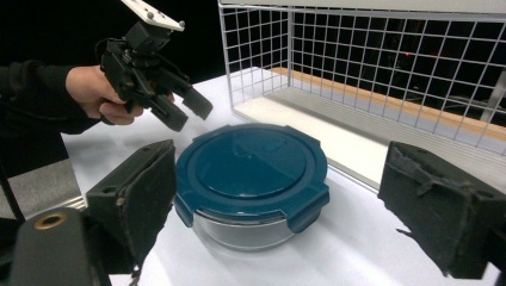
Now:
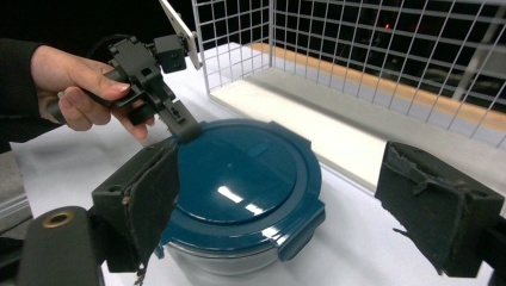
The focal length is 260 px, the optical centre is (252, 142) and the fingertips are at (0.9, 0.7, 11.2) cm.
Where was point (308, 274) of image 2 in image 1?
[315, 254]
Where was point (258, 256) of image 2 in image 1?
[270, 226]
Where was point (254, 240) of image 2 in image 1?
[266, 210]
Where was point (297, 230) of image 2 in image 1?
[304, 206]
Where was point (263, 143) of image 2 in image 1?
[278, 141]
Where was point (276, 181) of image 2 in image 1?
[287, 170]
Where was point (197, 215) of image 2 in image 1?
[220, 190]
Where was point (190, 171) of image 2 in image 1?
[215, 159]
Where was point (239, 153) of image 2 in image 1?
[257, 148]
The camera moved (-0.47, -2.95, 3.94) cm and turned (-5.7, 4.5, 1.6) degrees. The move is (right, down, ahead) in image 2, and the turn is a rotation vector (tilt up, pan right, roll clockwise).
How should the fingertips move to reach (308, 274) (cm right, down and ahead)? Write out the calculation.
In image 1: (315, 254)
Lens distortion: small
Corrected for the turn = (315, 254) rotated by (5.7, -4.5, -1.6) degrees = (294, 222)
Disparity in y = 222 - 274 = -52 px
Pixels from centre = 222 - 142 = 80 px
Depth = (focal length * move down - pixels from centre * move ahead) / disparity = (260 * (-2.95) - 80 * 3.94) / (-52) = (-767 - 315.2) / (-52) = -1082.2 / (-52) = 20.8 cm
Right of the camera = (x - centre x) * depth / focal length = (308 - 252) * 20.8 / 260 = 4.5 cm
Down from the camera = (y - centre y) * depth / focal length = (274 - 142) * 20.8 / 260 = 10.6 cm
From the fingertips = (right, down, depth) - fingertips = (4.5, 10.6, 20.8) - (0.9, 0.7, 11.2) = (3.6, 9.9, 9.6) cm
Is that point where the fingertips would close? no
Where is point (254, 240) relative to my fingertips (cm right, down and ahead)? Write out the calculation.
In image 1: (266, 210)
Lens distortion: small
Corrected for the turn = (266, 210) rotated by (5.7, -4.5, -1.6) degrees = (247, 183)
Disparity in y = 183 - 240 = -57 px
Pixels from centre = 183 - 142 = 41 px
Depth = (focal length * move down - pixels from centre * move ahead) / disparity = (260 * (-2.95) - 41 * 3.94) / (-57) = (-767 - 161.54) / (-57) = -928.54 / (-57) = 16.3 cm
Right of the camera = (x - centre x) * depth / focal length = (254 - 252) * 16.3 / 260 = 0.1 cm
Down from the camera = (y - centre y) * depth / focal length = (240 - 142) * 16.3 / 260 = 6.1 cm
From the fingertips = (right, down, depth) - fingertips = (0.1, 6.1, 16.3) - (0.9, 0.7, 11.2) = (-0.8, 5.4, 5.1) cm
Is that point where the fingertips would close? no
